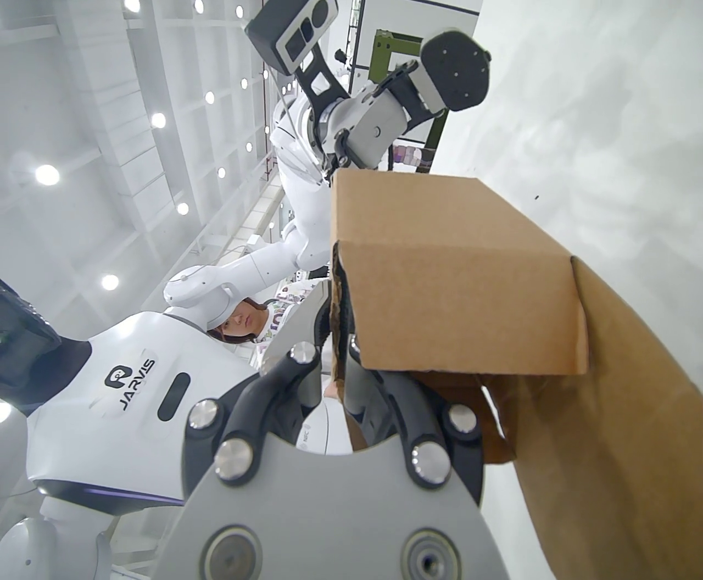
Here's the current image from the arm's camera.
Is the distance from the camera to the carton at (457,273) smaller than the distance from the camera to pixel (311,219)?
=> yes
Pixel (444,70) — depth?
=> 17.9 centimeters
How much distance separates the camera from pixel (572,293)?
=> 7.7 centimeters
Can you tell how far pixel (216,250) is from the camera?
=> 541.2 centimeters
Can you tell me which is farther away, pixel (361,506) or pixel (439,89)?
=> pixel (439,89)
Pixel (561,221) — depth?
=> 21.5 centimeters
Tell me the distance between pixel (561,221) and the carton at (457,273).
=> 20.8 centimeters
